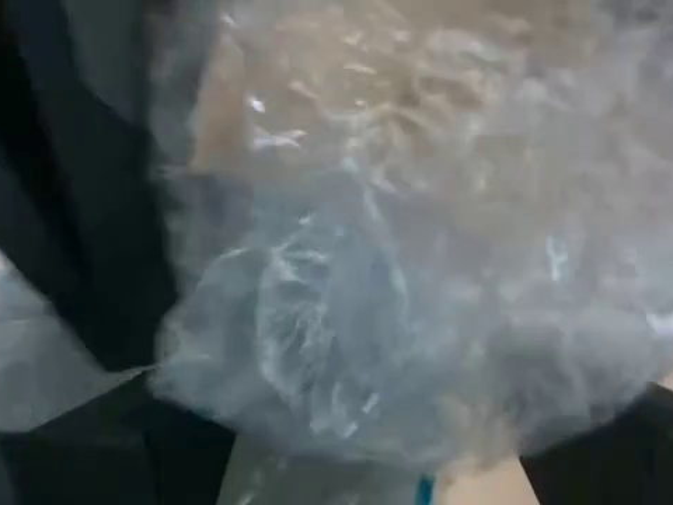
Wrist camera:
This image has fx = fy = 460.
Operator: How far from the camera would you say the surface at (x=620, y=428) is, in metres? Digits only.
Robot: 0.065
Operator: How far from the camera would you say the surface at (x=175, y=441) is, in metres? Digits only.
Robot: 0.063
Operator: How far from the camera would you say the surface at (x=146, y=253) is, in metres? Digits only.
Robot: 0.076
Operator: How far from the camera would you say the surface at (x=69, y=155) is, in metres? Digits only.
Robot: 0.067
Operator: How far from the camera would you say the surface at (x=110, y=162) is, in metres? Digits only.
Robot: 0.069
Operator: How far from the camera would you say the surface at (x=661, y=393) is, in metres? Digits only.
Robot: 0.070
